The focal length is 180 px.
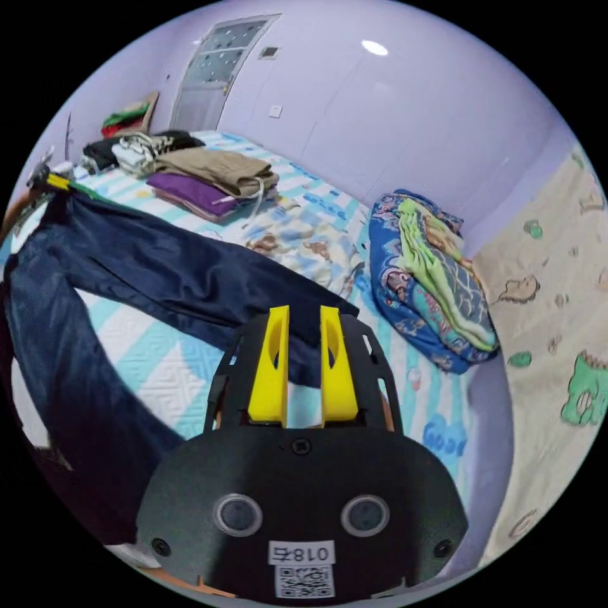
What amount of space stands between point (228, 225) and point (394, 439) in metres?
0.635

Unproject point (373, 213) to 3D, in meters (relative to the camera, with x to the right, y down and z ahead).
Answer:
(0.445, -0.627, 1.020)

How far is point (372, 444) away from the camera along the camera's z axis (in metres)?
0.044

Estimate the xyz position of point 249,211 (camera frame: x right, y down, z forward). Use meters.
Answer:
(-0.207, -0.363, 0.586)

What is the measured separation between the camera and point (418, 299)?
501mm

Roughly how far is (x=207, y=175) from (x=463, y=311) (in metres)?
1.029

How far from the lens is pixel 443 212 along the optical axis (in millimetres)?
982

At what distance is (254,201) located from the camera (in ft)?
1.887

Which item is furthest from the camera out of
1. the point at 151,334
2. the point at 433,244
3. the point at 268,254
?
the point at 433,244

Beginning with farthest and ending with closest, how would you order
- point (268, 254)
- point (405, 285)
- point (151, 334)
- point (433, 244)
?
point (433, 244) → point (405, 285) → point (268, 254) → point (151, 334)

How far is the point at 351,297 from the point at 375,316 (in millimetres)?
110

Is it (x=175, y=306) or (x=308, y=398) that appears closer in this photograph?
(x=175, y=306)

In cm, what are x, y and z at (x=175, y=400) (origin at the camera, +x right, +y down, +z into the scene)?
(-23.2, 16.2, 24.6)

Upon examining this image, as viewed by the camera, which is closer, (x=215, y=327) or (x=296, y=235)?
(x=215, y=327)

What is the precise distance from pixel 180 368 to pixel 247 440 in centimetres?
32.6

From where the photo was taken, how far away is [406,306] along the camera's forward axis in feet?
1.748

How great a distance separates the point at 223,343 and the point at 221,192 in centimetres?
49.1

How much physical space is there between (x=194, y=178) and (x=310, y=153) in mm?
1174

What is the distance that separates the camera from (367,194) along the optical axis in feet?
4.026

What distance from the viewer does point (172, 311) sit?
304 mm

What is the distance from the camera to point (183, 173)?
0.428 m

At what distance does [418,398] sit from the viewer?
49.6 centimetres
